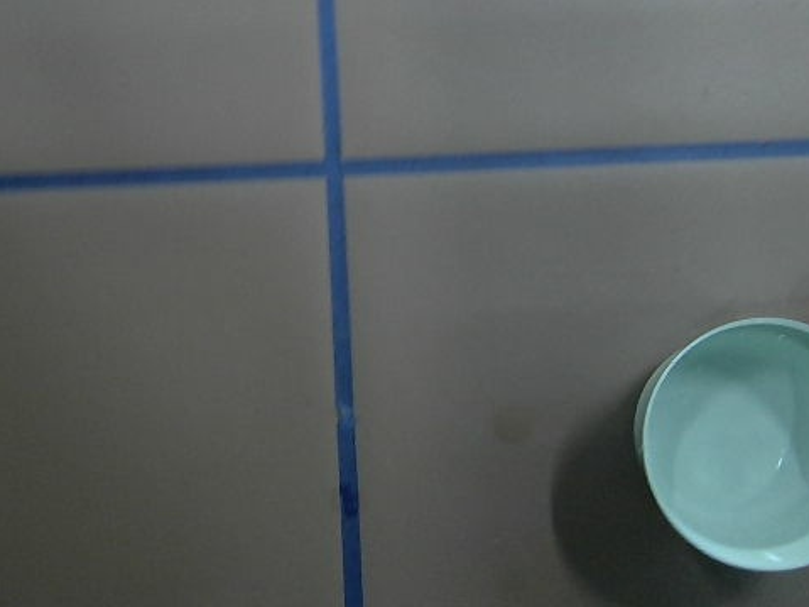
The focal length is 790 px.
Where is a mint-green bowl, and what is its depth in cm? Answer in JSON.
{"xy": [760, 421], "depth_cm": 41.3}
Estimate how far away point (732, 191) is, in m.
0.43
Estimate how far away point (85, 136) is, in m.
0.43
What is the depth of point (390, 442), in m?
0.42
